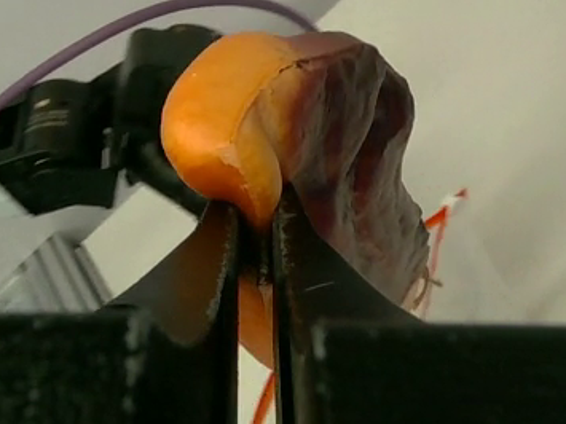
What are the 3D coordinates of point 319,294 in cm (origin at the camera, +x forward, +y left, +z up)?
(8.8, -0.5, -1.1)

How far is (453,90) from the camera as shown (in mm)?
816

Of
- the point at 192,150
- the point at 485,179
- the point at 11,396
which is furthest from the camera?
the point at 485,179

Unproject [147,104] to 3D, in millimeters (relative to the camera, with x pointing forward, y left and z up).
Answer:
(366, 81, 66)

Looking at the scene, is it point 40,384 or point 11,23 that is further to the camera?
point 11,23

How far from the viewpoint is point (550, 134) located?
2.369ft

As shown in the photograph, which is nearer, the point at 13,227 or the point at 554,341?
the point at 554,341

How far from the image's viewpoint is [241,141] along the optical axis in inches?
4.87

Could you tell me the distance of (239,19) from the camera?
3.026ft

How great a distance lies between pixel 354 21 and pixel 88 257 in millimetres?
551

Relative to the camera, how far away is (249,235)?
0.428 ft

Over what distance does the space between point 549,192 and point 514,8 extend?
0.29 m

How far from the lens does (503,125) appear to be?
0.76m

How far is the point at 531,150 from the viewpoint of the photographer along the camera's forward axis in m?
0.72

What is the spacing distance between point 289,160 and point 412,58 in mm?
791

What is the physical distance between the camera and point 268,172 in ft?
0.42

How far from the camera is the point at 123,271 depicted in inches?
34.42

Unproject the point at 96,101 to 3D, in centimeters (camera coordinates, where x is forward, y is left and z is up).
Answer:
(36.9, 11.4, 6.8)

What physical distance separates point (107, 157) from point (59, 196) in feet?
0.14

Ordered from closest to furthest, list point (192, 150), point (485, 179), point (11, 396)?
point (11, 396)
point (192, 150)
point (485, 179)

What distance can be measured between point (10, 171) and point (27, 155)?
0.02 meters

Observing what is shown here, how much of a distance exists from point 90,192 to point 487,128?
0.54 meters

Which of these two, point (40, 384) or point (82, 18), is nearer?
point (40, 384)
